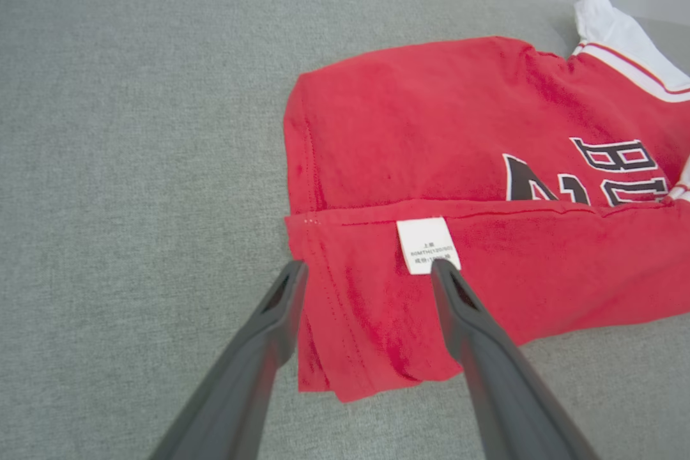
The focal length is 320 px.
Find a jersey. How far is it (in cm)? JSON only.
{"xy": [413, 128], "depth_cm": 19.4}
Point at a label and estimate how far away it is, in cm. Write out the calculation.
Pixel: (427, 245)
Opposite edges: (401, 249), (453, 242)
Size in the image = √((453 - 401)² + (249 - 242)²) = 52 px
Real size ≈ 2.8 cm
Depth = focal length × real size / size in the image = 320 × 2.8 / 52 = 17.2 cm
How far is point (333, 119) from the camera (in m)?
0.19
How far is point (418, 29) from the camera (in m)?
0.26
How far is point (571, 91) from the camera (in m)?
0.25
